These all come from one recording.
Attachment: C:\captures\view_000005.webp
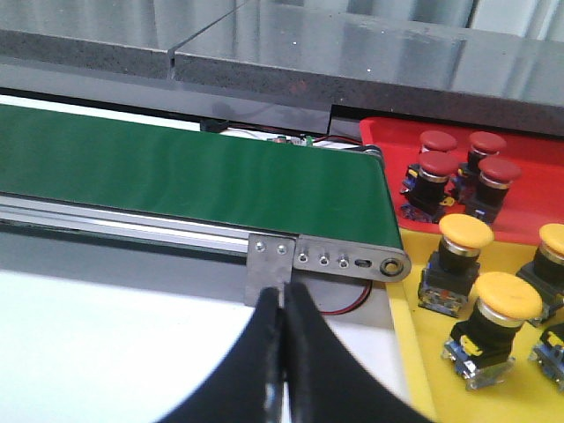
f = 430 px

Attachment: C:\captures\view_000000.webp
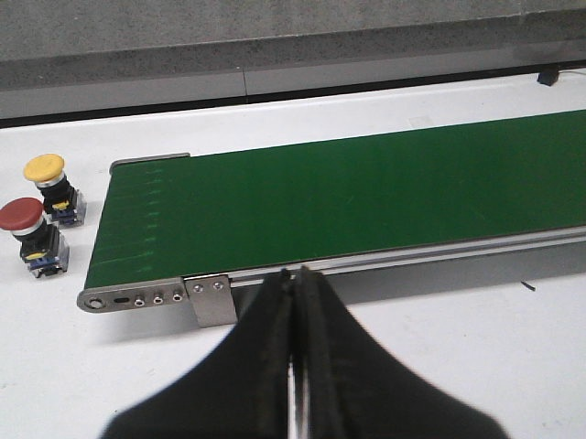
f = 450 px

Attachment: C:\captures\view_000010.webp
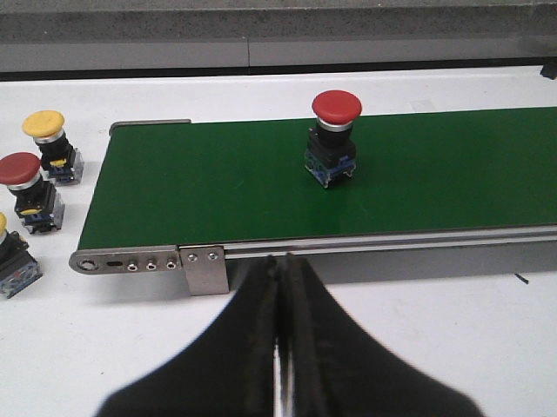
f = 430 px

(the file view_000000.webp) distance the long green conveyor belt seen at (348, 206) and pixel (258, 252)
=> 9.1 centimeters
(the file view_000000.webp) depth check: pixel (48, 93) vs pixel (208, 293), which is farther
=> pixel (48, 93)
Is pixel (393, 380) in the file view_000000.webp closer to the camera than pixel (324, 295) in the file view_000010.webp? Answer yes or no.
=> yes
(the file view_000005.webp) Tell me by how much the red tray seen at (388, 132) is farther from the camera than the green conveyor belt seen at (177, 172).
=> 23.9 centimeters
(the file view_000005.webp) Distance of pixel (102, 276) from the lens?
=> 34.6 centimeters
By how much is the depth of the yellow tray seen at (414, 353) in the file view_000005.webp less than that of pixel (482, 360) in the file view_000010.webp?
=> 5.2 centimeters
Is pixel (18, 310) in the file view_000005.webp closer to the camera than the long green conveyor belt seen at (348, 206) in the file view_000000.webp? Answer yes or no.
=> yes
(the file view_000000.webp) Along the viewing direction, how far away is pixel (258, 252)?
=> 36.1 centimeters
